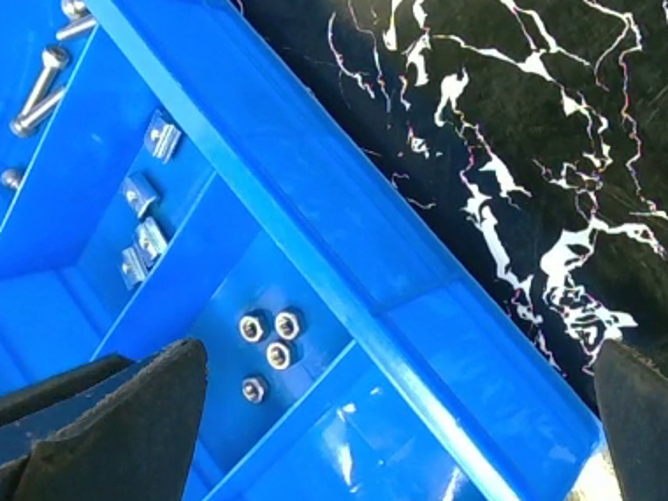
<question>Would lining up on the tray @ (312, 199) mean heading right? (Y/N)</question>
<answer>N</answer>
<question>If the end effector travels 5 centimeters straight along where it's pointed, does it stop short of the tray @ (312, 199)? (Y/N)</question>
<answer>Y</answer>
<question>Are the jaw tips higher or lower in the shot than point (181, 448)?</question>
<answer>higher</answer>
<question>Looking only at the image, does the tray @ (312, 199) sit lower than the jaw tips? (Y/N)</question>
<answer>N</answer>
